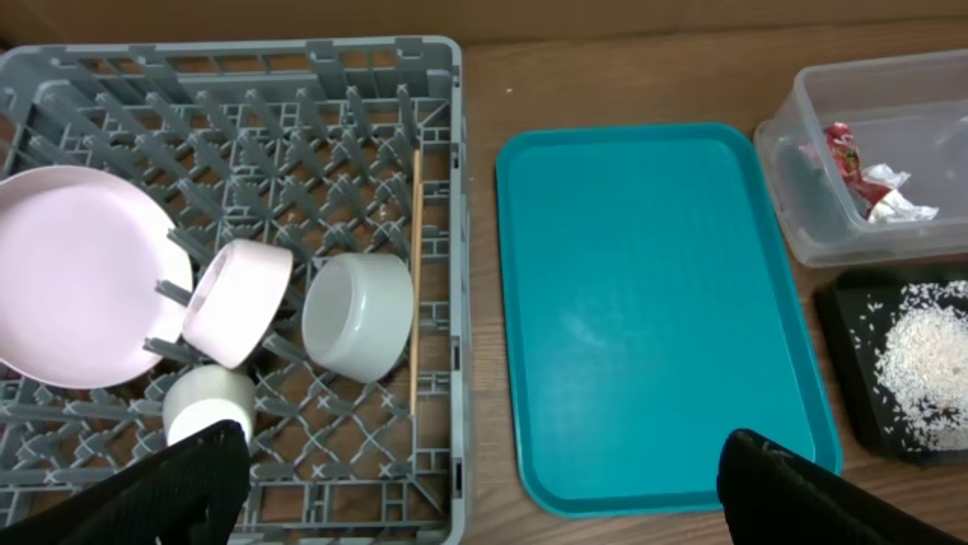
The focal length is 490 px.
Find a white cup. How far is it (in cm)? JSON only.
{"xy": [357, 311], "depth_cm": 38.9}
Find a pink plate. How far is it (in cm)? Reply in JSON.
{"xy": [88, 252], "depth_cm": 41.3}
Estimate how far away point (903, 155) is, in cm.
57.5
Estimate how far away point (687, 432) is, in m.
0.473
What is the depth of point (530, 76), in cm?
62.7
